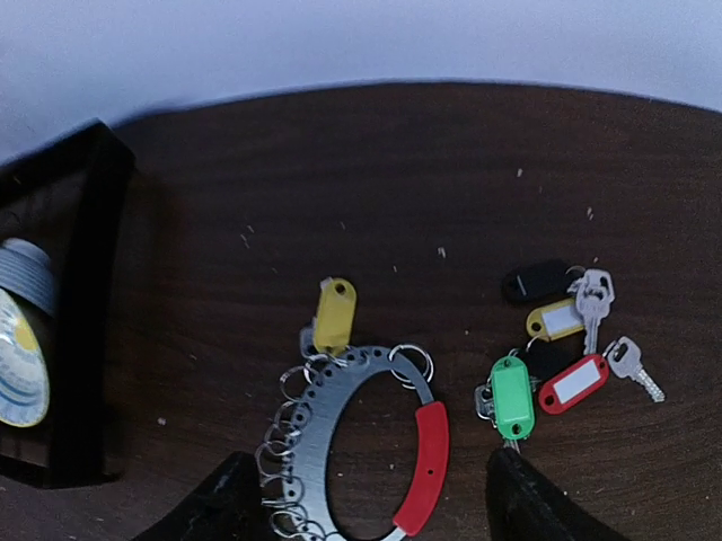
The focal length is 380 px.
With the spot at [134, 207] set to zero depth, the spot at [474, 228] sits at -48 mm.
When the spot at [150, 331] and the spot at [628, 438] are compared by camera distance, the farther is the spot at [150, 331].
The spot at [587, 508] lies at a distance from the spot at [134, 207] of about 408 mm.
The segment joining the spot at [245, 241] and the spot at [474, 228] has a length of 158 mm.
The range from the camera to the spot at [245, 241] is 263 mm.
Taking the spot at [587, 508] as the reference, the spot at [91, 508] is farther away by 31 mm.
